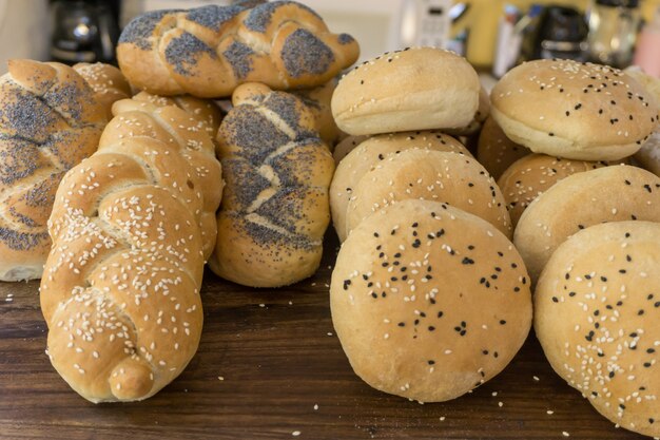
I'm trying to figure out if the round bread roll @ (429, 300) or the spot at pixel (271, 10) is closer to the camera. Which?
Closer: the round bread roll @ (429, 300)
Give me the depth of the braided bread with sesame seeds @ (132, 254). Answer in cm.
It's about 50.1cm away.
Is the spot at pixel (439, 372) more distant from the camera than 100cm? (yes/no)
no
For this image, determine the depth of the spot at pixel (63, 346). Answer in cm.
47.3cm from the camera.
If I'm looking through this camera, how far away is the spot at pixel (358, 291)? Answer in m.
Somewhere near 0.494m.
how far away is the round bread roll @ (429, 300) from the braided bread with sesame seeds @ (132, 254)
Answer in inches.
My estimate is 6.3in.
